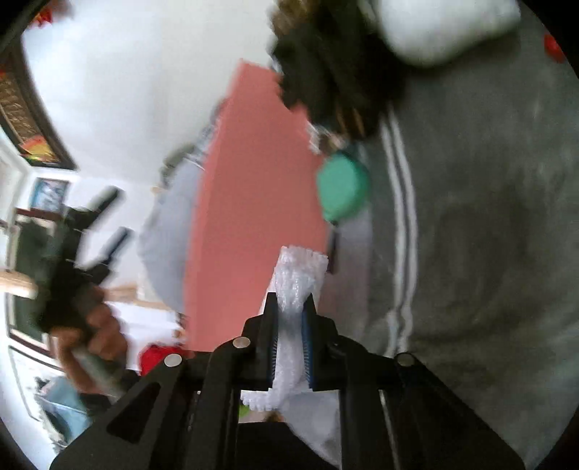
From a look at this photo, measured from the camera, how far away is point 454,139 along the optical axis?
0.317ft

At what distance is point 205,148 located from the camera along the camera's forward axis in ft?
1.837

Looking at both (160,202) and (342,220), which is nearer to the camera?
(342,220)

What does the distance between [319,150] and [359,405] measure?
0.223m

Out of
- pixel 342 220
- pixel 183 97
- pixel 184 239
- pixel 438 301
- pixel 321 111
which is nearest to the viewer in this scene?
pixel 438 301

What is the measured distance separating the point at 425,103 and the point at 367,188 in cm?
8.5

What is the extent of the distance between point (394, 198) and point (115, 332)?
0.310m

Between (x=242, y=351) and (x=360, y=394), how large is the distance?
0.138 ft

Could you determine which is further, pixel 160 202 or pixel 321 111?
pixel 160 202

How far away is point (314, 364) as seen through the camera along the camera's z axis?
0.066 meters

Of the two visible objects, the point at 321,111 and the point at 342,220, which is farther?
the point at 342,220

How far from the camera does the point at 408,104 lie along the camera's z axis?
126 millimetres

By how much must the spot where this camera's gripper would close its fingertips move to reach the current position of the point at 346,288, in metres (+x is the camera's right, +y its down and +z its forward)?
(0.049, 0.005, 0.050)

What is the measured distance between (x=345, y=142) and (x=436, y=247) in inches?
5.20

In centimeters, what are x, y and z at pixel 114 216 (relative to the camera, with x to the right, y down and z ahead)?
(-119.1, -16.1, 117.1)

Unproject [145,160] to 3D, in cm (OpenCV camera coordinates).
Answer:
(-88.8, -49.5, 111.0)

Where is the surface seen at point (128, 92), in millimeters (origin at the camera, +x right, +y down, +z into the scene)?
(-676, -625, 595)

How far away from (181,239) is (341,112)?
1.509ft

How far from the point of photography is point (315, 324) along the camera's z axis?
0.090 m

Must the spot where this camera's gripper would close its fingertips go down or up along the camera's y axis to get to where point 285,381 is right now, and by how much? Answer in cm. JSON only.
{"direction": "down", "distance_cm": 4.2}

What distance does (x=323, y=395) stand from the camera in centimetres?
16.8

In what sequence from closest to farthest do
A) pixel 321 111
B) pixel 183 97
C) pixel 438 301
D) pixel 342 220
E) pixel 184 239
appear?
pixel 438 301 < pixel 321 111 < pixel 342 220 < pixel 184 239 < pixel 183 97

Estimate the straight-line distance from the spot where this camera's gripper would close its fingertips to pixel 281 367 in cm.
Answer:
4.0

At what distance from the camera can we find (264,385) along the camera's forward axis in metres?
0.061

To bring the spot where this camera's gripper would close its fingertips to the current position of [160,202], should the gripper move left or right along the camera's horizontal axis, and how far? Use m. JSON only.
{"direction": "left", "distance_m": 0.366}

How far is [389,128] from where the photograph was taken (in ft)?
0.472

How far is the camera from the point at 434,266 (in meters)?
0.110
